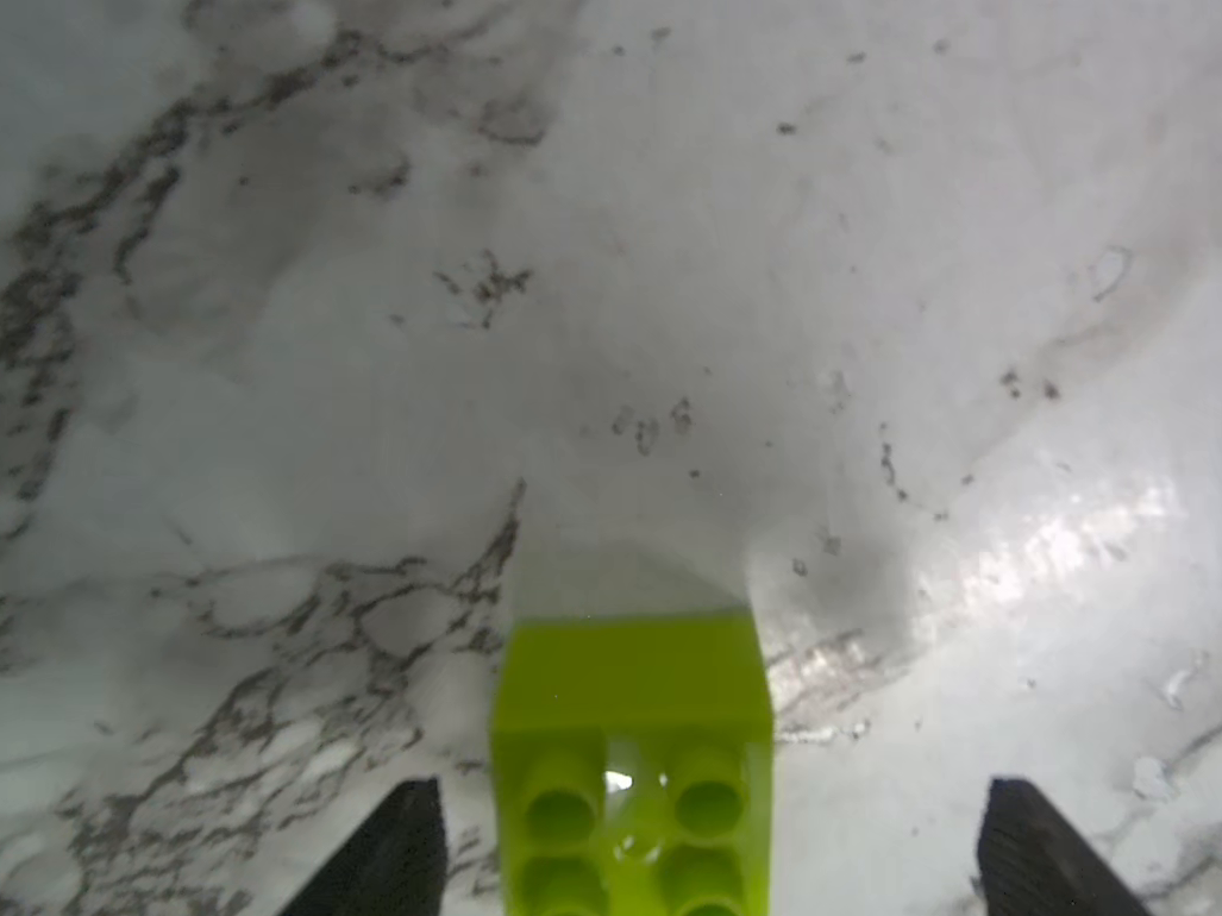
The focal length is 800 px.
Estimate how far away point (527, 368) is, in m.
0.089
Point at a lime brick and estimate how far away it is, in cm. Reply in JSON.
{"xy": [633, 827], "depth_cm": 8.4}
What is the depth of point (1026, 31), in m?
0.084
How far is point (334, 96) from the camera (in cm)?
7.9
